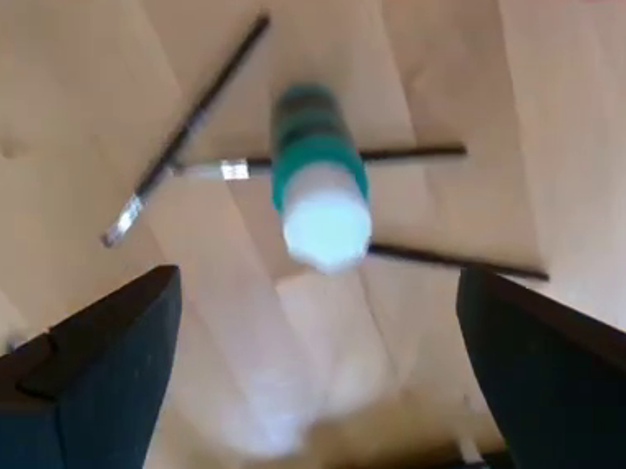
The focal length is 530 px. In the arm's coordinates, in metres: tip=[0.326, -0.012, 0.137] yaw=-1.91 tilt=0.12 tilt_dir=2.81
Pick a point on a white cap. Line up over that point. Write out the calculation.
White cap: at (326, 217)
Where the gripper would land: (306, 148)
Offset right in the image ~ 0.005 m
Offset up in the image ~ -0.012 m
Image right, in the arm's axes = (cos(yaw), sin(yaw)) = (cos(-1.91), sin(-1.91)) = (-0.333, -0.943)
Image up, in the arm's axes = (-sin(yaw), cos(yaw)) = (0.943, -0.333)
Move = offset right * image right + offset up * image up = 0.005 * (-0.333, -0.943) + (-0.012) * (0.943, -0.333) = (-0.013, -0.001) m
New position = tip + move = (0.326, -0.012) + (-0.013, -0.001) = (0.313, -0.013) m
Length of the move = sqrt((-0.013)**2 + (-0.001)**2) = 0.013 m
Lined up before the move (within 0.02 m)? 0.013 < 0.02, so yes
